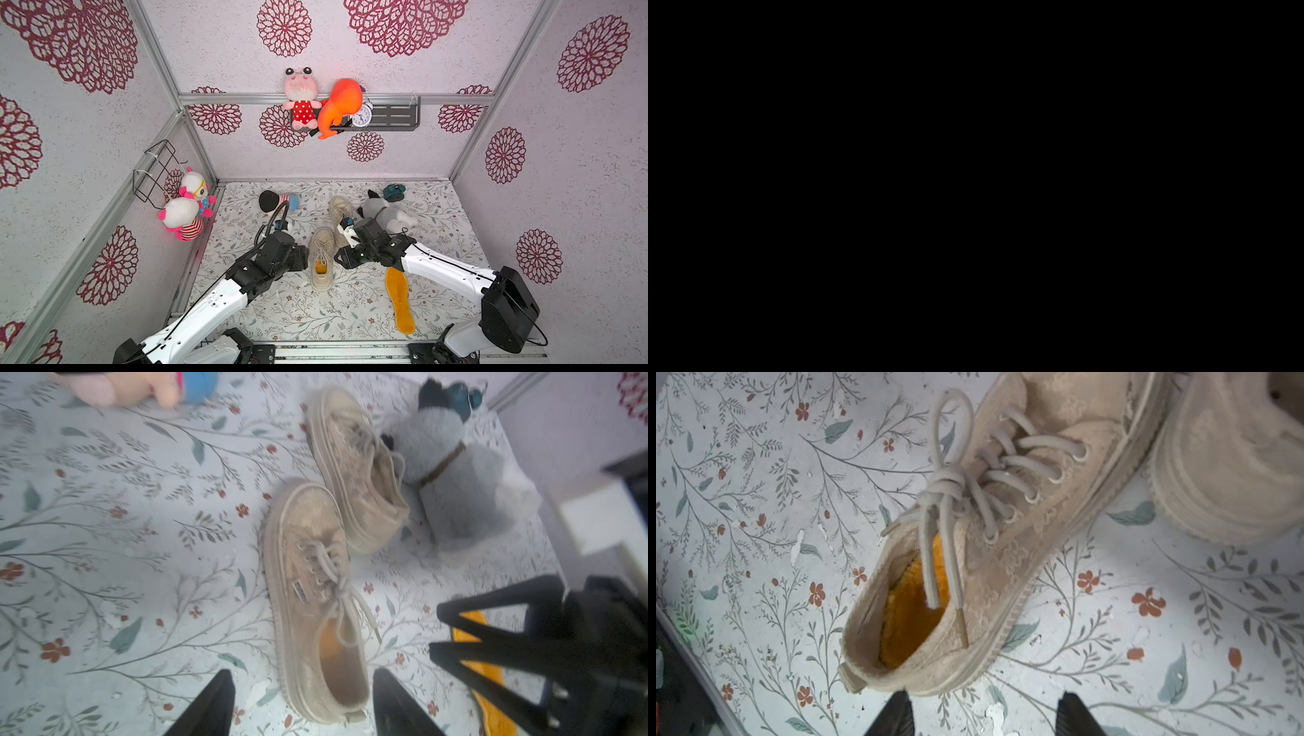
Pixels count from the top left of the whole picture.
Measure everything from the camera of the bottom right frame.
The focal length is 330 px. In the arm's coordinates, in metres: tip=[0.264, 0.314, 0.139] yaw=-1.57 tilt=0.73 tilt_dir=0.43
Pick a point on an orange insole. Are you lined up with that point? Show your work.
Orange insole: pixel (911, 615)
Where the gripper would land if it went straight down: (1053, 649)
Gap right in the picture ≈ -0.068 m
Gap up in the picture ≈ 0.021 m
Picture right, in the arm's axes = (cos(yaw), sin(yaw)) = (cos(-1.57), sin(-1.57)) = (0.001, -1.000)
Picture up, in the arm's axes = (-sin(yaw), cos(yaw)) = (1.000, 0.001)
Move = gap right · picture right + gap up · picture up = -0.068 · (0.001, -1.000) + 0.021 · (1.000, 0.001) = (0.021, 0.068) m
Target = tip + move = (0.264, 0.314) + (0.021, 0.068) = (0.285, 0.382) m
Distance to move = √(0.021² + 0.068²) = 0.071 m
Lined up (within 0.02 m)? 0.071 ≥ 0.02, so no
